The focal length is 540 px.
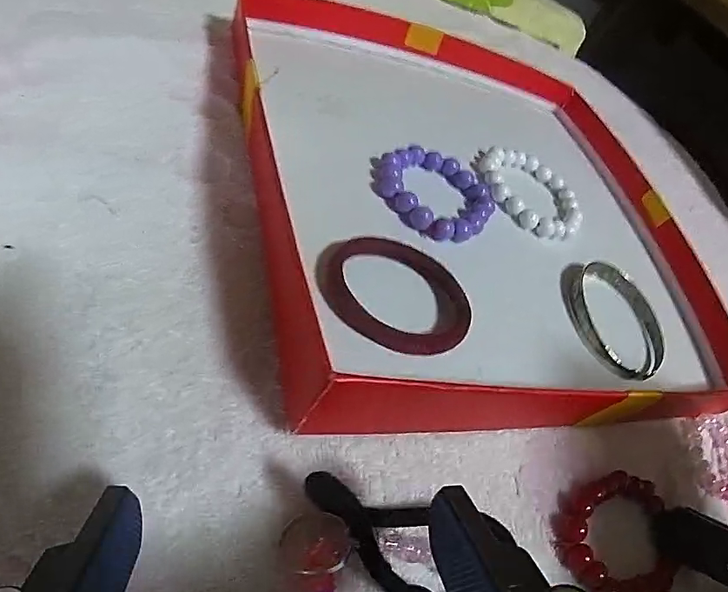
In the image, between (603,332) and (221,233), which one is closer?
(221,233)

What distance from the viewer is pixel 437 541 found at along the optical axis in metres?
0.110

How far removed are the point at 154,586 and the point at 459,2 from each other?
652mm

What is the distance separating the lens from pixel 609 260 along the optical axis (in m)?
0.279

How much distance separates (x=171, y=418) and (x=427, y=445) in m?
0.079

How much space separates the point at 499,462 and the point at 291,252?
3.81 inches

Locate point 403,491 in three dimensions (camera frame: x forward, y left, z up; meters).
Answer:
(0.150, -0.013, -0.057)

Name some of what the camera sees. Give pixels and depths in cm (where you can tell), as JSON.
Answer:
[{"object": "purple bead bracelet", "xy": [430, 193]}, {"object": "maroon bangle", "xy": [393, 300]}, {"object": "red tray", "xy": [463, 410], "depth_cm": 15.2}, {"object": "silver cuff", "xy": [610, 322], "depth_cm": 24.0}, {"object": "white bead bracelet", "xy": [532, 193]}, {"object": "red bead bracelet", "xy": [618, 535]}]

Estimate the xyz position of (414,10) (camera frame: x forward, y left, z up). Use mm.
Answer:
(477, -59, 283)

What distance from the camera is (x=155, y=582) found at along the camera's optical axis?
0.108m

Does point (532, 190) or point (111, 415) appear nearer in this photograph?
point (111, 415)

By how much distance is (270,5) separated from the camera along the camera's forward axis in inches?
11.33

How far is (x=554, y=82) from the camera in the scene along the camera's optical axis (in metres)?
0.378

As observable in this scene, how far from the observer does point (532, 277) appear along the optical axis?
23.0cm

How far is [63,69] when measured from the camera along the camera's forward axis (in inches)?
8.48

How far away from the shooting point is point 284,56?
0.909 feet

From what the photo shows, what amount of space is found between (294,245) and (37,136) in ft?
0.425

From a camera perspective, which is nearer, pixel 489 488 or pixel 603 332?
pixel 489 488
